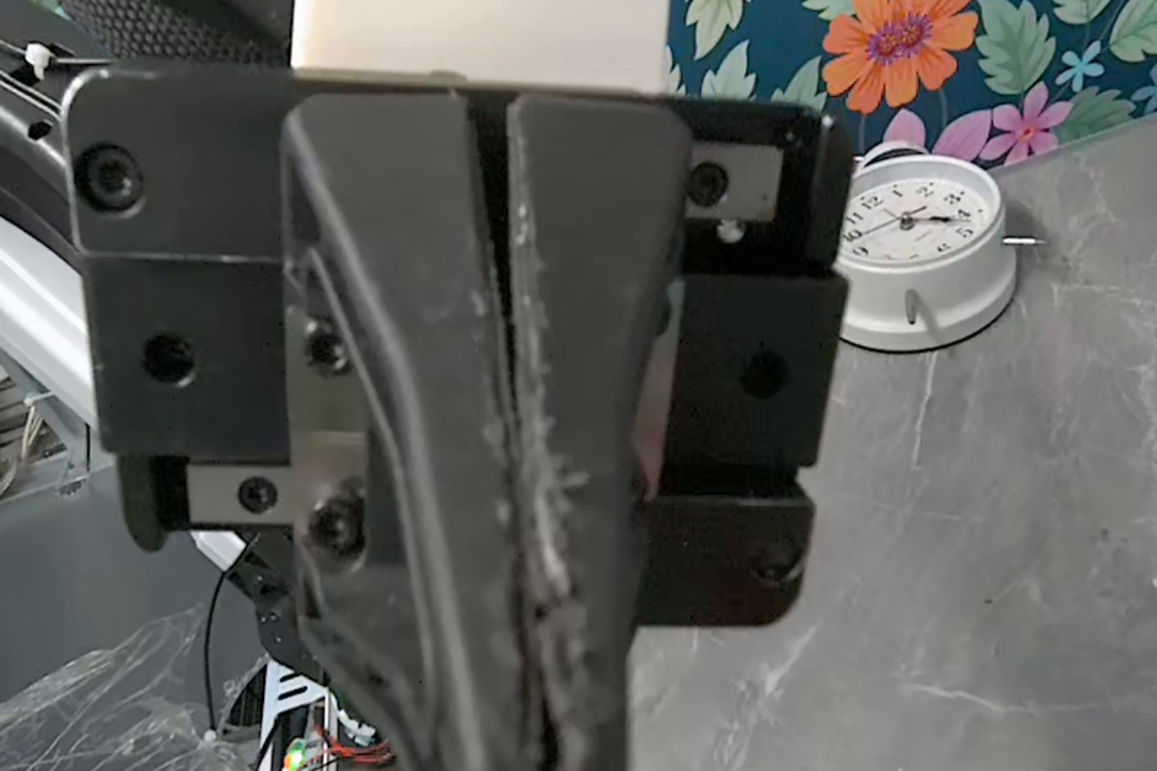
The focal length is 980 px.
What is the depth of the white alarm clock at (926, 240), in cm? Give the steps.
Actual size: about 11.9 cm
Edge pixels: (926, 154), (926, 349)
Apparent size = 349 - 154 = 195 px
Depth = focal length * actual size / apparent size = 980 * 11.9 / 195 = 59.8 cm
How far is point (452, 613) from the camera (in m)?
0.067
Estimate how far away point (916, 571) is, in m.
0.469
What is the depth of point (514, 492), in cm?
7.5
